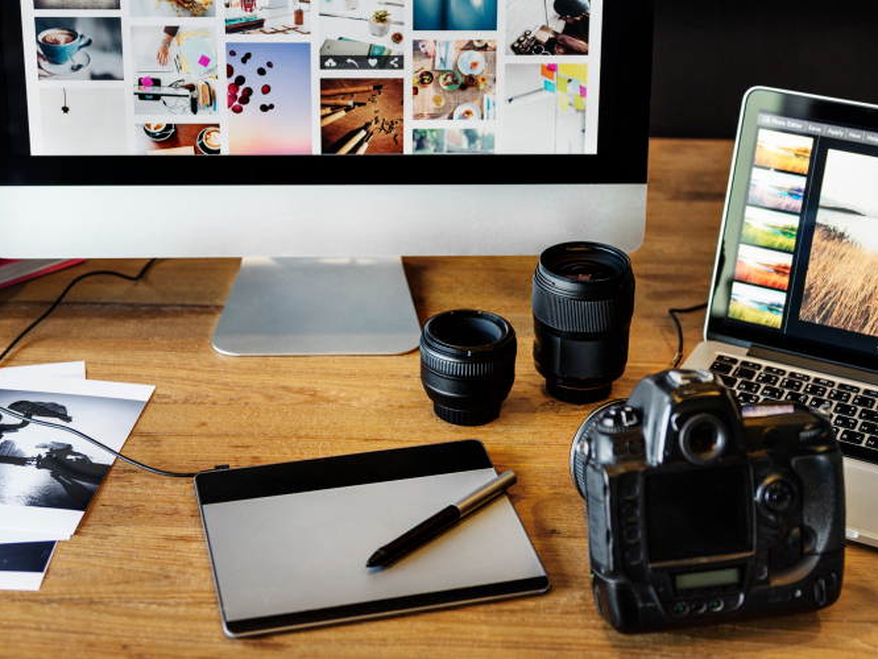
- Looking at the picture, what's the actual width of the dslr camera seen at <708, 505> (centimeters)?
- I'd say 16.6 cm.
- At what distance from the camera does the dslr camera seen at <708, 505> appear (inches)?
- The depth is 25.8 in.
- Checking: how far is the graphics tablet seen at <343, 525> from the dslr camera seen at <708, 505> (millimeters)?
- That's roughly 238 mm.
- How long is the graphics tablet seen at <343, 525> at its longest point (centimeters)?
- I'd put the graphics tablet seen at <343, 525> at 20.4 cm.
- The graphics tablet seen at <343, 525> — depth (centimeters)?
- Around 72.9 cm.
